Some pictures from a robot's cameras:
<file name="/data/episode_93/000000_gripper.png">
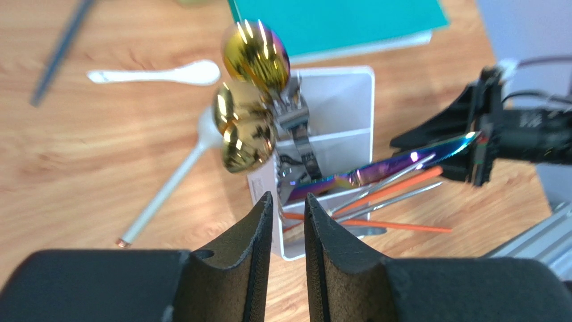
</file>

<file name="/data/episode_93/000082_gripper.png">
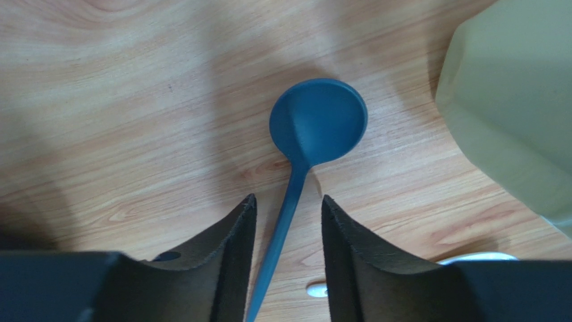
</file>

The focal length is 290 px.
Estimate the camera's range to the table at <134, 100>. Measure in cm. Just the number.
12.5
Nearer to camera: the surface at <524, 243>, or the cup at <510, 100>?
cup at <510, 100>
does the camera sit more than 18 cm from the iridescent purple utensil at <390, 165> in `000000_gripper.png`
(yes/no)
yes
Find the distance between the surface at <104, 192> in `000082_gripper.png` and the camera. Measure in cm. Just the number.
14.4
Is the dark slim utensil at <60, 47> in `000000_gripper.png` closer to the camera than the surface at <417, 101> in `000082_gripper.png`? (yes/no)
no
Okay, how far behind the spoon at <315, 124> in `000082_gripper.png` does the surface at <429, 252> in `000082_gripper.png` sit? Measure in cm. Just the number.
5.0
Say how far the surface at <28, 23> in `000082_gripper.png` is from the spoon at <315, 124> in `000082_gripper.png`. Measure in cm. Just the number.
11.8
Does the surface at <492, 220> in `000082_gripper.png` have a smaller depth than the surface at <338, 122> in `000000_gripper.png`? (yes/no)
yes
